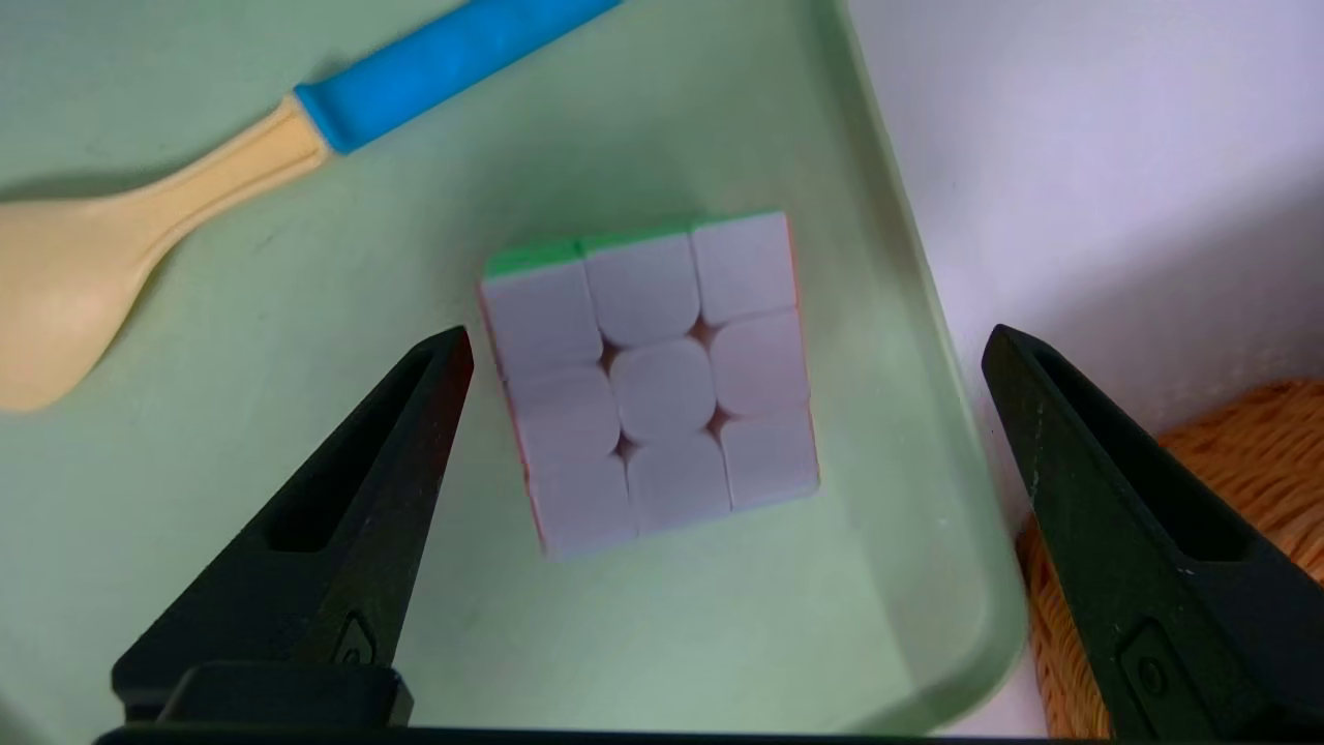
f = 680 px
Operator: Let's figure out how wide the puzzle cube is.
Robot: 5.4 centimetres
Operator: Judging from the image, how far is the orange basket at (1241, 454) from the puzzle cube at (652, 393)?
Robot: 19.9 centimetres
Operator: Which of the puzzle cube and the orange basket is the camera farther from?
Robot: the orange basket
